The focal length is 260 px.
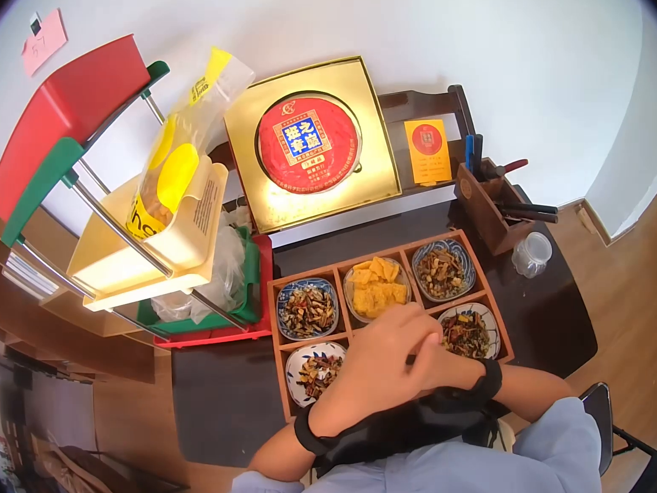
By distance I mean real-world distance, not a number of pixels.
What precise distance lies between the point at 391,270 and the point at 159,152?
0.339 m

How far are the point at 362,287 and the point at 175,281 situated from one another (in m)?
0.242

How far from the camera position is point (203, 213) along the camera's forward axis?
0.909 feet

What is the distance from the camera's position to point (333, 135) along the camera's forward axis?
1.408 ft

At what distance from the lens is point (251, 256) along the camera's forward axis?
1.345ft

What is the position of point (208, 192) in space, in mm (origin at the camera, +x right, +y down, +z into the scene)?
(-151, -68, 302)

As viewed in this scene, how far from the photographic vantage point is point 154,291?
0.253 metres

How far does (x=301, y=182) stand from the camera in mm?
455

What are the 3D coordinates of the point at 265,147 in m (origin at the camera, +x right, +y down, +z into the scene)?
(-0.112, -0.176, 0.432)

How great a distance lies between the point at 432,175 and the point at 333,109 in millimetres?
242

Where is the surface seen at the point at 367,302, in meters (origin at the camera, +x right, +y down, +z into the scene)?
(0.053, 0.076, 0.349)

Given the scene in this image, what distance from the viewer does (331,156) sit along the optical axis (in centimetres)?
44.1

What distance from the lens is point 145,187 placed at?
0.230 meters

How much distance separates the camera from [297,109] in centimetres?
41.3

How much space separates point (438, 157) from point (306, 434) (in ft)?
1.744

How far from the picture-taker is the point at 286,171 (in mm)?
448

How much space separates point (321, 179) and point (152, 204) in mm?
294
